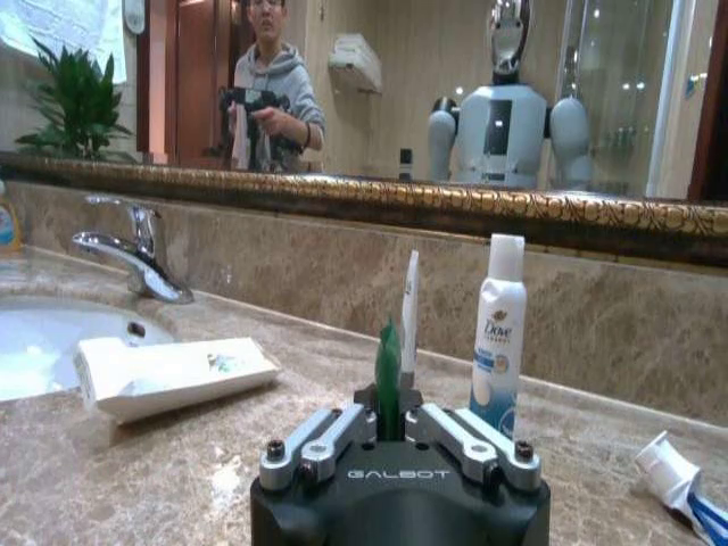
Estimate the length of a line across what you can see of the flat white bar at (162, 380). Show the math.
Actual size ~ 16.2 cm
Edge pixels: (80, 380), (273, 380)
Apparent size = 273 - 80 = 193 px
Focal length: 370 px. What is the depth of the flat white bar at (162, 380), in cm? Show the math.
Distance = focal length * actual size / apparent size = 370 * 16.2 / 193 = 31.1 cm
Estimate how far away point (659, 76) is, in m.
1.747
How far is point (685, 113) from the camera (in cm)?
147.3
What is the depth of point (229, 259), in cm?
67.9
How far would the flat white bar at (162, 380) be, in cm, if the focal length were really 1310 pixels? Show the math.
Distance = focal length * actual size / apparent size = 1310 * 16.2 / 193 = 110.0 cm
